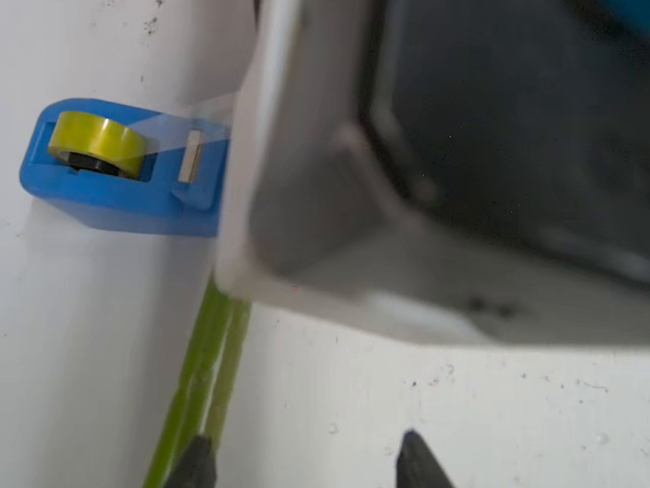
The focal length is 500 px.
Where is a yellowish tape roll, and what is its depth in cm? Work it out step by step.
Position in the image: (89, 136)
Endpoints: (53, 131), (143, 158)
Apparent size = √((143 − 53)² + (158 − 131)²) = 94 px
True size ≈ 4.4 cm
Distance from the camera = focal length × true size ÷ apparent size = 500 × 4.4 ÷ 94 = 23.4 cm
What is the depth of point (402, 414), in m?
0.21
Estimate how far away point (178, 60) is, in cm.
32.1
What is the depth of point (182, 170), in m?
0.23
